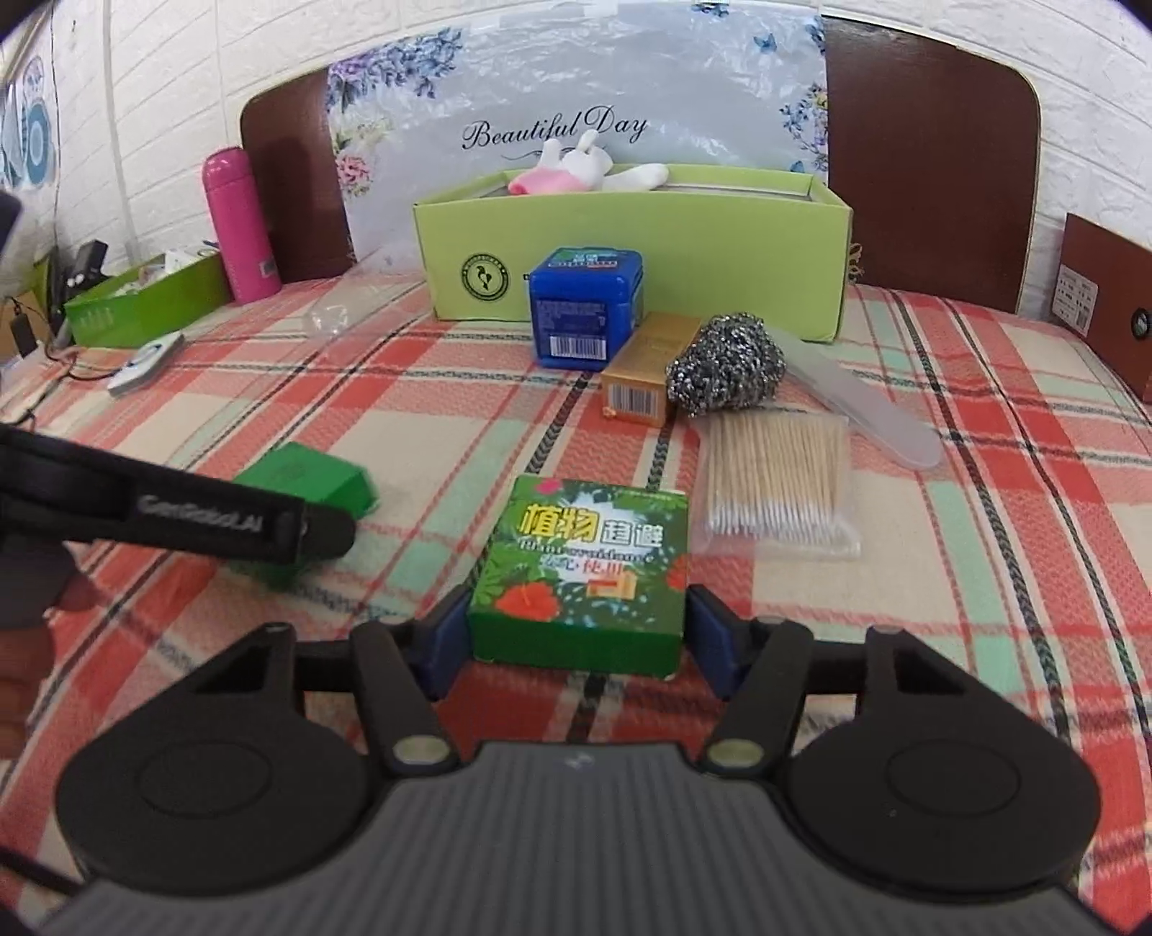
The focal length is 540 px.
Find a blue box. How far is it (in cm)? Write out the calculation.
Location: (585, 310)
Endpoints: (530, 305), (639, 311)
Apparent span = √((639 − 530)² + (311 − 305)²) = 109 px
Real span ≈ 5.7 cm
Depth = focal length × real span ÷ apparent span = 540 × 5.7 ÷ 109 = 28.2 cm
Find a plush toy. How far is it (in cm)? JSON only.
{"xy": [577, 170], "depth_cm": 34.3}
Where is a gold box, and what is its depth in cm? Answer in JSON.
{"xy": [641, 374], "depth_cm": 23.8}
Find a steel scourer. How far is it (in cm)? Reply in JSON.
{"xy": [728, 363], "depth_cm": 22.3}
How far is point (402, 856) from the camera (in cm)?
3.8
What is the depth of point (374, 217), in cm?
49.7
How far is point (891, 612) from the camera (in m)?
0.152
